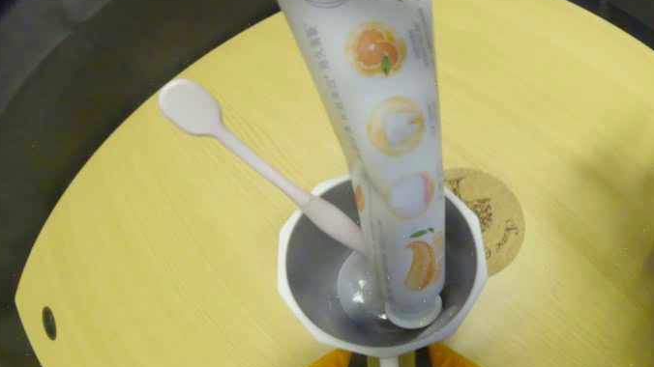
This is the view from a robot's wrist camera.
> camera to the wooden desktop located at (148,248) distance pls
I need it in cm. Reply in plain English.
Along the camera's viewing axis, the wooden desktop located at (148,248) is 27.7 centimetres out.
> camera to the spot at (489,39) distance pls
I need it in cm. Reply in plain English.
Along the camera's viewing axis, the spot at (489,39) is 27.5 centimetres out.
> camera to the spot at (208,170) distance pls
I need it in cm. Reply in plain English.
Along the camera's viewing axis, the spot at (208,170) is 29.4 centimetres out.
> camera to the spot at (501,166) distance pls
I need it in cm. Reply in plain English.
Along the camera's viewing axis, the spot at (501,166) is 21.0 centimetres out.
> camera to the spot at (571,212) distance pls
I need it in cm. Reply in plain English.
Along the camera's viewing axis, the spot at (571,212) is 17.9 centimetres out.
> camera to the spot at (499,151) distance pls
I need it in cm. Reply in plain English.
Along the camera's viewing axis, the spot at (499,151) is 21.6 centimetres out.
